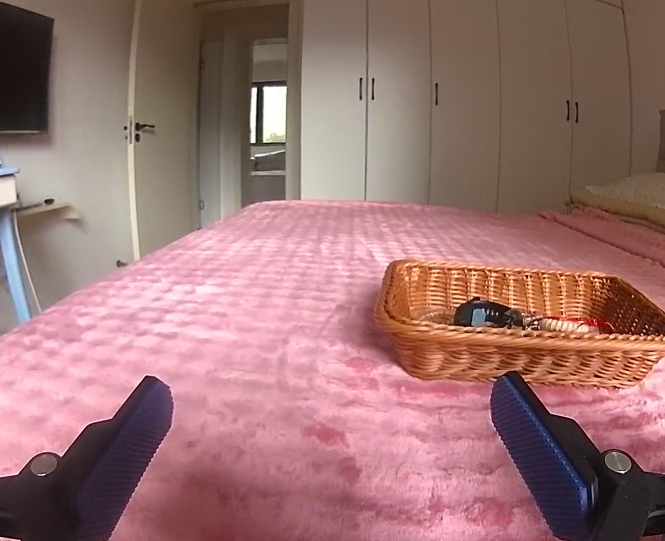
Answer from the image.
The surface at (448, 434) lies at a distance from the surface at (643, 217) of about 1.28 meters.
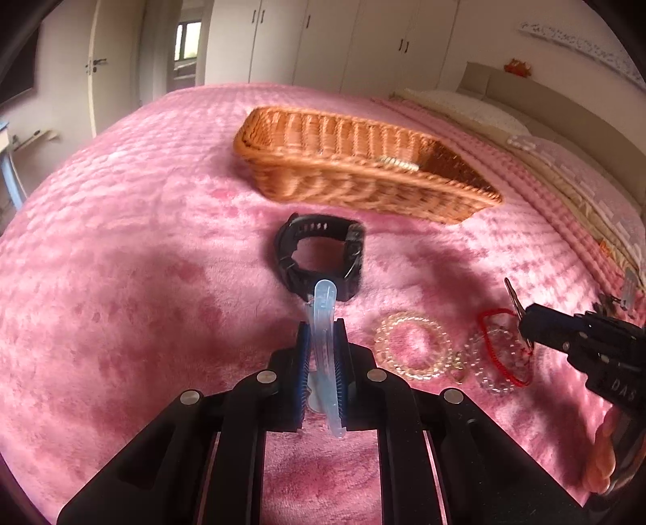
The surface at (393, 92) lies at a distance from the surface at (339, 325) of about 1.71 meters.
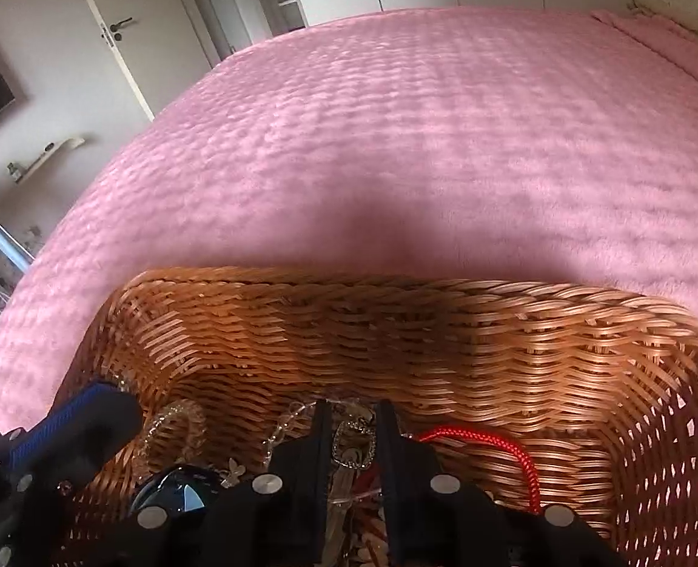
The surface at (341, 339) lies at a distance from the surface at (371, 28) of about 0.84 meters.
